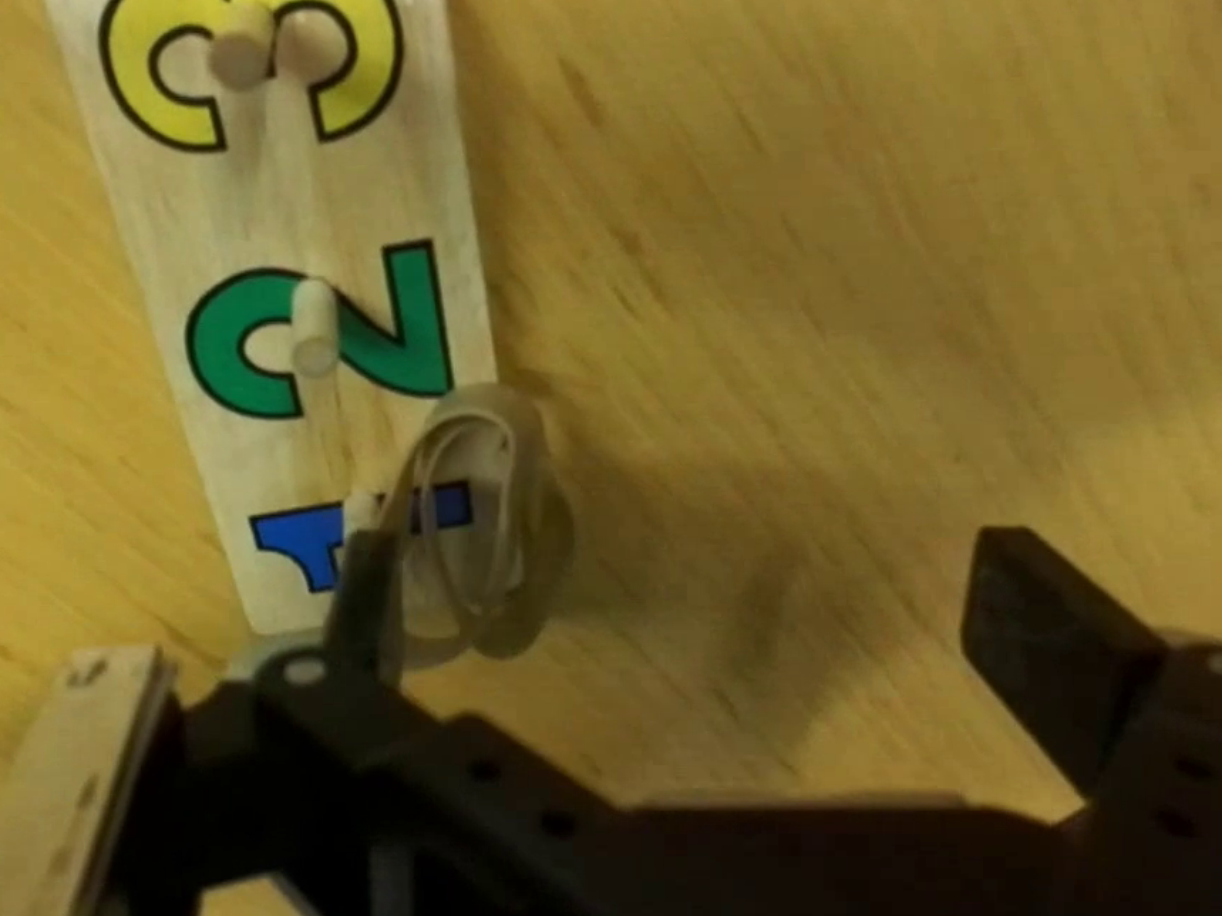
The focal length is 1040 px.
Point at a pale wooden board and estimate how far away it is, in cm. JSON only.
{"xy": [293, 175], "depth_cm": 16.1}
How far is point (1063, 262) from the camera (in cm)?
19.1
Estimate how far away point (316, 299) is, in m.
0.169
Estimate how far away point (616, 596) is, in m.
0.219
